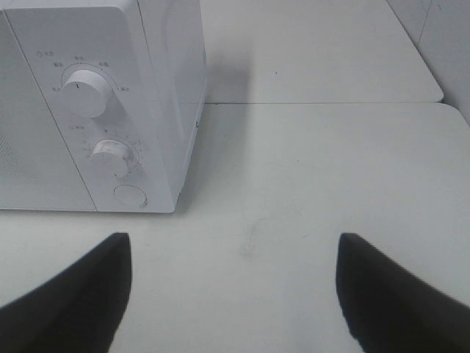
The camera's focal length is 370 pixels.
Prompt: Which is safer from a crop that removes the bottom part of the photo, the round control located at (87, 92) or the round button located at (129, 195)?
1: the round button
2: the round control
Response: 2

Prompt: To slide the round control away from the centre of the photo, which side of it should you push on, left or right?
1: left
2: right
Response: 2

